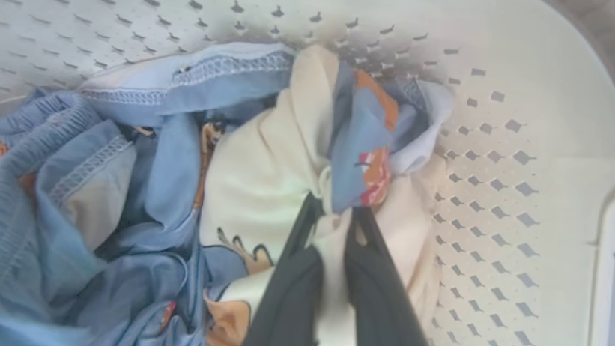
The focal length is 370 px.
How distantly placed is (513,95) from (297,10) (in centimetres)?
7.7

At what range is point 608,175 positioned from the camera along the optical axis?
0.101m

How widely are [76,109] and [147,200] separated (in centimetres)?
4.7

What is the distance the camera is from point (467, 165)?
0.525 ft

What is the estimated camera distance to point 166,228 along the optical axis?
0.532 ft

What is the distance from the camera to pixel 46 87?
0.166 meters

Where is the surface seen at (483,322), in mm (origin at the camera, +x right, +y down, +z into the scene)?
(78, 67, 165)

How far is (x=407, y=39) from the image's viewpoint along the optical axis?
0.383 feet

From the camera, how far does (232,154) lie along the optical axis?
123mm

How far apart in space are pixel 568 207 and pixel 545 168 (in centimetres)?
1.5

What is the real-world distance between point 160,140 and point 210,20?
2.31 inches

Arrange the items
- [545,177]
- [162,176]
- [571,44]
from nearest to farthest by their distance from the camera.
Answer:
[571,44] < [545,177] < [162,176]

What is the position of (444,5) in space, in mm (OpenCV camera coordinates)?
(37, -46, 94)

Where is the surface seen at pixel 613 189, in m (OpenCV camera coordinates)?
(0.090, 0.005, 0.101)

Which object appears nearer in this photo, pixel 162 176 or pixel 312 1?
pixel 312 1

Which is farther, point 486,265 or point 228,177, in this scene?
point 486,265

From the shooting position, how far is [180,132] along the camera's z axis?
153mm

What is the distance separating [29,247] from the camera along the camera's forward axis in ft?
0.394

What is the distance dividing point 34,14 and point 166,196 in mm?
78

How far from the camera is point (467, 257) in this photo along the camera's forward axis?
0.566ft

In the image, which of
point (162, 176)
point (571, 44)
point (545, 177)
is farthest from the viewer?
point (162, 176)

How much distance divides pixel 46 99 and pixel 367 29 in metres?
0.137
